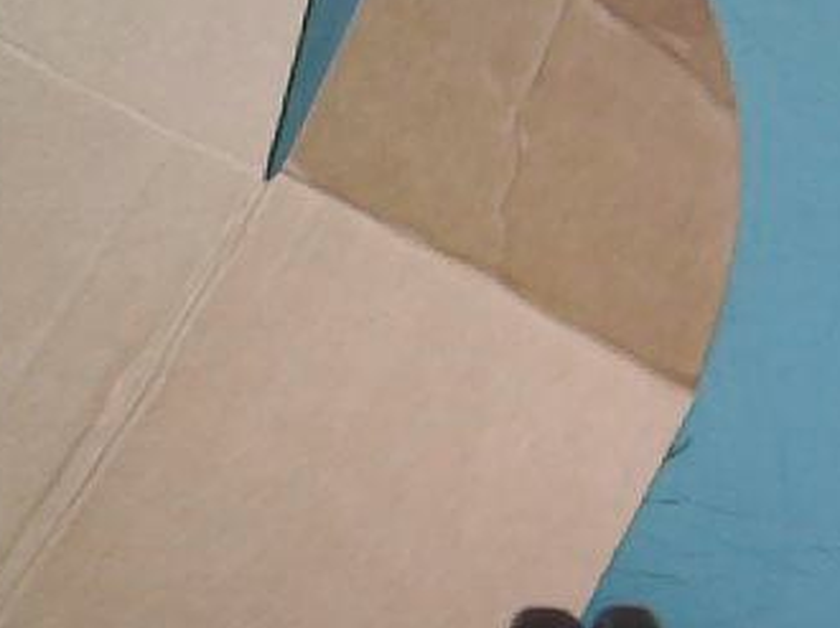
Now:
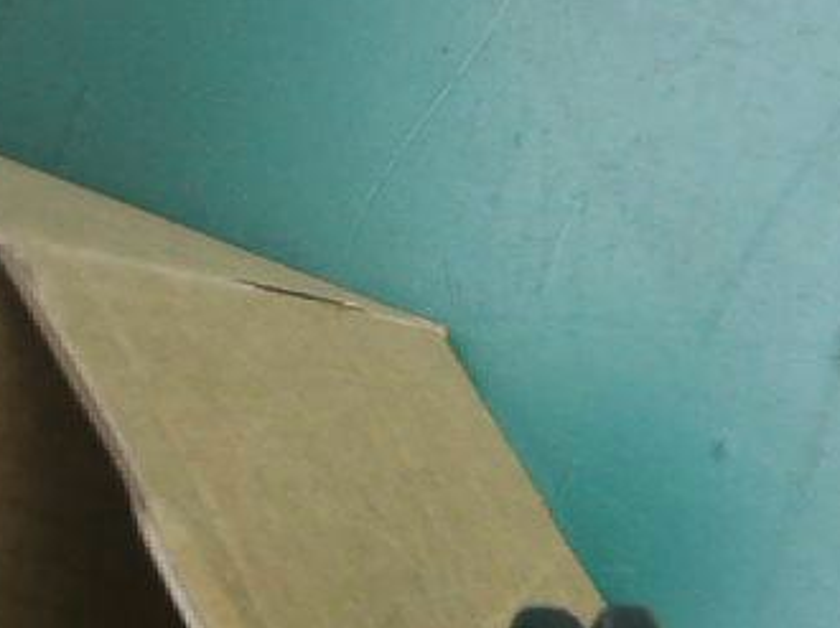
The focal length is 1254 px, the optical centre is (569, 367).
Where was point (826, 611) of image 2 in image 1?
out of view
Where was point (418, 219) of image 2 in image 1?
out of view
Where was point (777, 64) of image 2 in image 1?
out of view
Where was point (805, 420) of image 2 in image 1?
out of view
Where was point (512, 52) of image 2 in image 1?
out of view
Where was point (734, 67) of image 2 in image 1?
out of view
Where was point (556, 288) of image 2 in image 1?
out of view
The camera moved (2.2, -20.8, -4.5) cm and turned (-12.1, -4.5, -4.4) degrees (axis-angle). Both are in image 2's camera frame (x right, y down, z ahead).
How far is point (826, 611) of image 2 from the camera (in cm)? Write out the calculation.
Match in image 1: out of view, so can't triangulate
Depth ≈ 29.3 cm
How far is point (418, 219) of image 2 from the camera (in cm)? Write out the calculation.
Match in image 1: out of view, so can't triangulate
Depth ≈ 30.0 cm
